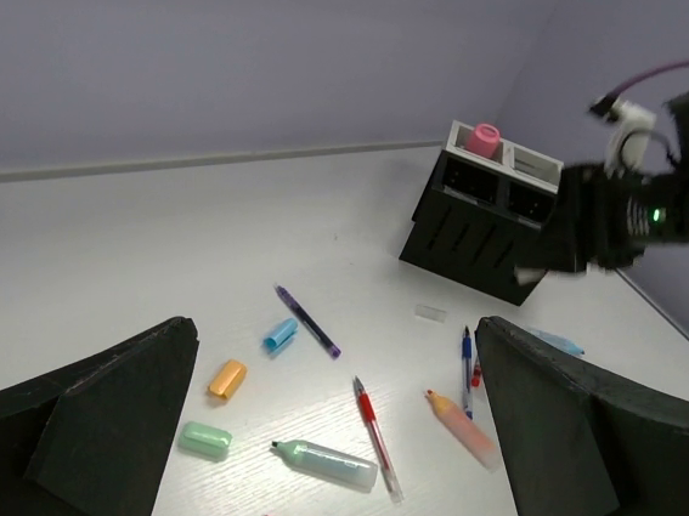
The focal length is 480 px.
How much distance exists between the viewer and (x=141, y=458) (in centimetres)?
11.3

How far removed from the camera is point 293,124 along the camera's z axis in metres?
0.80

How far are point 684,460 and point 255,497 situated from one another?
411mm

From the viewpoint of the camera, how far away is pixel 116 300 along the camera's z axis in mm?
508

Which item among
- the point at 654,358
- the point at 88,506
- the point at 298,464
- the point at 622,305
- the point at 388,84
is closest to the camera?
the point at 88,506

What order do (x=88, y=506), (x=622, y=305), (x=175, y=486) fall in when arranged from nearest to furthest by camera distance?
(x=88, y=506)
(x=175, y=486)
(x=622, y=305)

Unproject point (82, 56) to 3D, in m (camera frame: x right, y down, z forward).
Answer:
(-0.317, -0.244, 0.584)

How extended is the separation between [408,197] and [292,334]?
365mm

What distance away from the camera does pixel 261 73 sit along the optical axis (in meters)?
0.71

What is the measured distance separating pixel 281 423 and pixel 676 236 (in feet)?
1.24

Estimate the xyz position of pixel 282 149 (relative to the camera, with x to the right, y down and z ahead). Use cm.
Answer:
(-10.6, -18.5, 82.4)

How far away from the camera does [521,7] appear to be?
2.759ft

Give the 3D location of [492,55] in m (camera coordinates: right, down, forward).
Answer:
(0.278, -0.380, 0.894)

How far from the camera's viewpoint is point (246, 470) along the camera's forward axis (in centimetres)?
41.8

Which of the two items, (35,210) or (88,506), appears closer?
(88,506)

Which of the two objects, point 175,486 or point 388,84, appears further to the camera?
point 388,84

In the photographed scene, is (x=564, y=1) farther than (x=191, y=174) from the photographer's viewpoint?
Yes

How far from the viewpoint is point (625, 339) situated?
67.8 cm

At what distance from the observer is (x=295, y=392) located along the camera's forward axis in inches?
19.07

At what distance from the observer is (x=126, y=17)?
22.71 inches

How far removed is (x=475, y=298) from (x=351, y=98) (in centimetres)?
40.0

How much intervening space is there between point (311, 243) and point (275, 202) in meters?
0.09

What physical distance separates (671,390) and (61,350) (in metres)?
0.74
